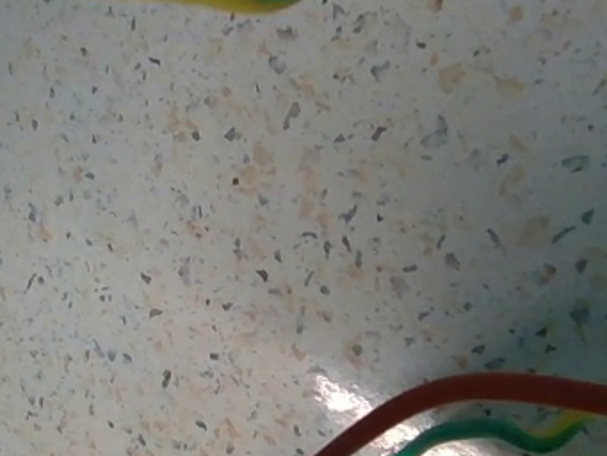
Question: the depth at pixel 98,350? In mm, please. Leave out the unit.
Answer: 157

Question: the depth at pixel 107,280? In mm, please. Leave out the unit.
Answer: 154

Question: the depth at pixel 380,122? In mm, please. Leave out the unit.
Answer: 116

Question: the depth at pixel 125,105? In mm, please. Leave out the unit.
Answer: 147

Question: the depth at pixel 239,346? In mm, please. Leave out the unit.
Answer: 135

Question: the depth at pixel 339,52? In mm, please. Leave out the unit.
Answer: 119

